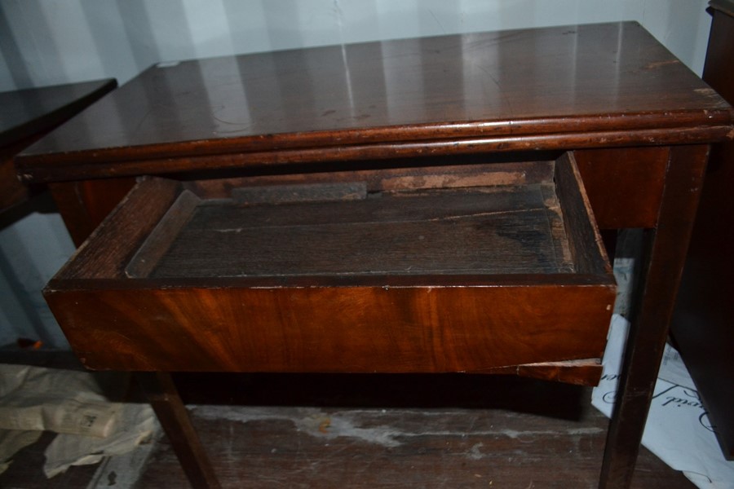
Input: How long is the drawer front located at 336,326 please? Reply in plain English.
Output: From one end to the other, the drawer front located at 336,326 is roughly 22.4 inches.
